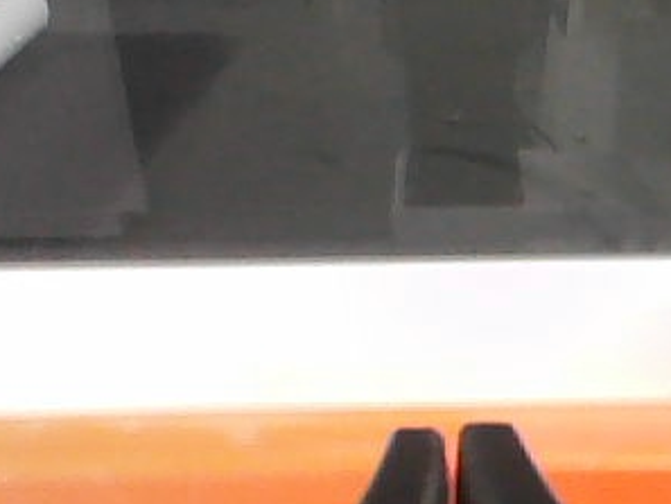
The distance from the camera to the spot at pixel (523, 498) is 9.7 centimetres.
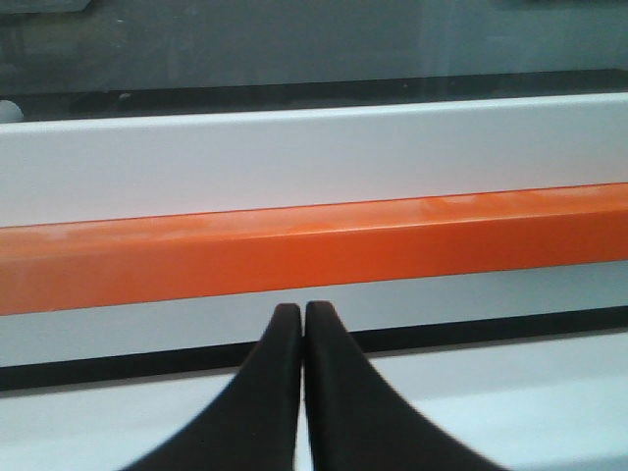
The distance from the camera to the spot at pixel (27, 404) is 19.7 centimetres.
